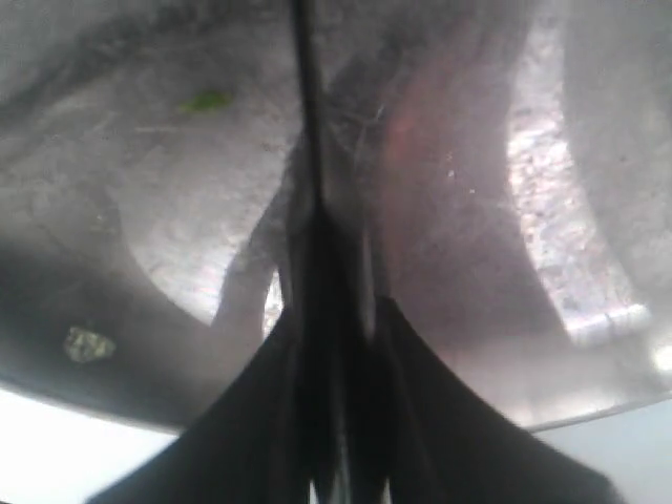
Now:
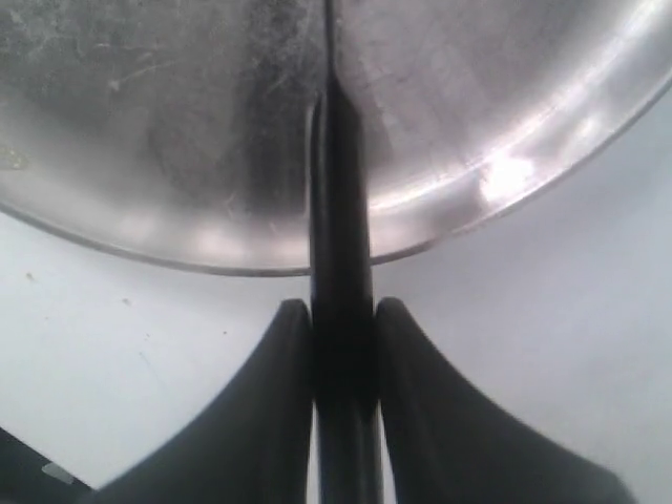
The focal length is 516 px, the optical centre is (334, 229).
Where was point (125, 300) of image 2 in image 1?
hidden
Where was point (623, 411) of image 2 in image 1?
out of view
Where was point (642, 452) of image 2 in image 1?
out of view
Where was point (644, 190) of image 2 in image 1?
out of view
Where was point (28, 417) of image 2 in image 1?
out of view
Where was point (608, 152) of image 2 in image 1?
out of view
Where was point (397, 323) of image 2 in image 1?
on the gripper
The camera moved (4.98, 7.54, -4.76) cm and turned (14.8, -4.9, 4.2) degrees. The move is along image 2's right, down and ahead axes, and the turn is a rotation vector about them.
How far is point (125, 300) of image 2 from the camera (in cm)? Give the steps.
In image 1: hidden, so can't triangulate
Estimated depth ≈ 17.4 cm
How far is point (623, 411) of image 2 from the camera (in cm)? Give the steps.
In image 1: out of view, so can't triangulate
Estimated depth ≈ 21.0 cm
